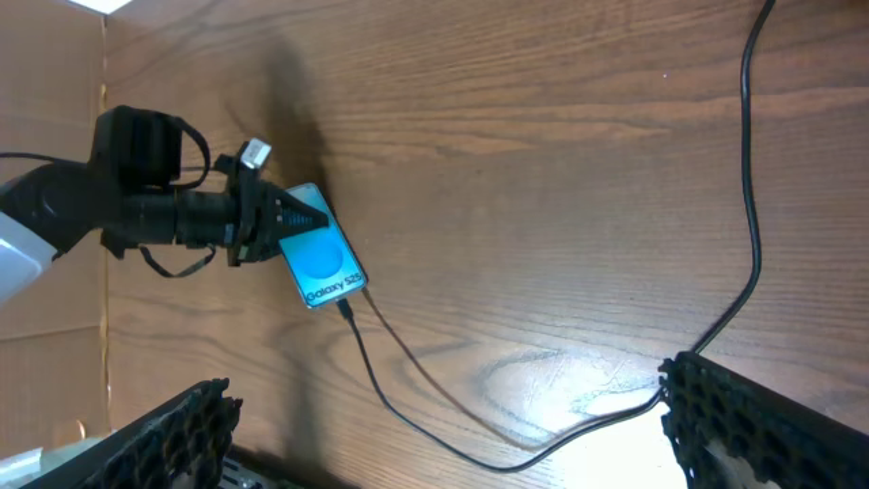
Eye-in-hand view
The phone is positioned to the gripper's left.
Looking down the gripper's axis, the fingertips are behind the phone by 35 cm.
